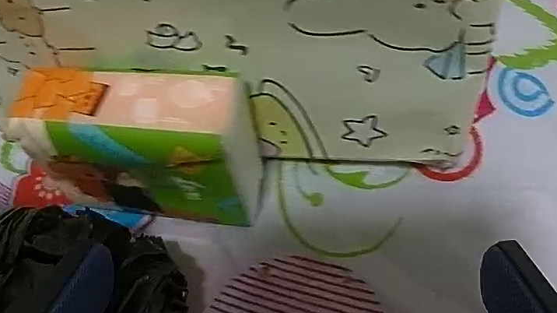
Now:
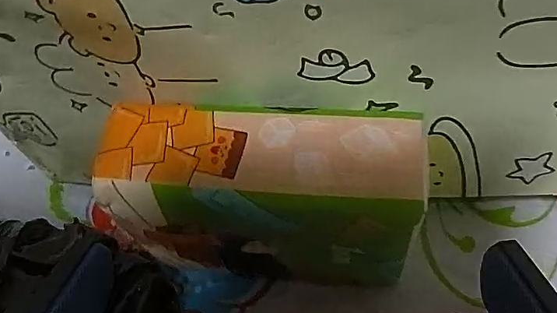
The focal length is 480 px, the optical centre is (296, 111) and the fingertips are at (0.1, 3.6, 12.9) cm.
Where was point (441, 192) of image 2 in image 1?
[291, 151]
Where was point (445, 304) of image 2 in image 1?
[288, 247]
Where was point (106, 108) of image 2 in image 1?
[28, 71]
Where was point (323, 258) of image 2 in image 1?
[178, 194]
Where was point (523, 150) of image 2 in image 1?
[347, 112]
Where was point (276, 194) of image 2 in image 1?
[120, 127]
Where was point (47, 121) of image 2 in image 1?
out of view
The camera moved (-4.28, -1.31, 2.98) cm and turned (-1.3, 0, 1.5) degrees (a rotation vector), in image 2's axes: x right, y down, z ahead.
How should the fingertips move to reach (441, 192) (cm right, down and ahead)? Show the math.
Same point in image 1: (291, 151)
Lens distortion: small
Corrected for the turn = (291, 151) rotated by (1.3, 0, -1.5) degrees = (292, 140)
Parallax in x = 292 - 441 = -149 px
Pixels from centre = 292 - 296 = -4 px
Depth = (focal length · move right - pixels from centre · move ahead) / parallax = (480 · (-4.28) - (-4) · 2.98) / (-149) = (-2054.4 - (-11.92)) / (-149) = -2042.48 / (-149) = 13.7 cm
Right of the camera ≈ 4.3 cm
Down from the camera ≈ 2.4 cm
From the fingertips = (right, down, depth) - fingertips = (4.3, 2.4, 13.7) - (0.1, 3.6, 12.9) = (4.2, -1.2, 0.8) cm
Between the fingers? maybe
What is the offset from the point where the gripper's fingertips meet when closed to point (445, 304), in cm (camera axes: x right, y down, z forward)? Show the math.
Same point in image 1: (288, 247)
Lens distortion: too large to triangulate
Estimated depth ≈ 12.2 cm
Right of the camera ≈ 4.2 cm
Down from the camera ≈ 5.4 cm
From the fingertips = (right, down, depth) - fingertips = (4.2, 5.4, 12.2) - (0.1, 3.6, 12.9) = (4.1, 1.8, -0.7) cm
Between the fingers? maybe
